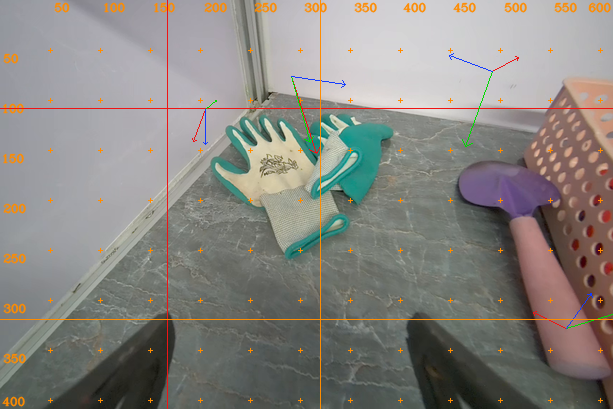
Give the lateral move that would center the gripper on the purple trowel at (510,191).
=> 20.8 centimetres right.
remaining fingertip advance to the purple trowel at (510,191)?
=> 13.5 centimetres.
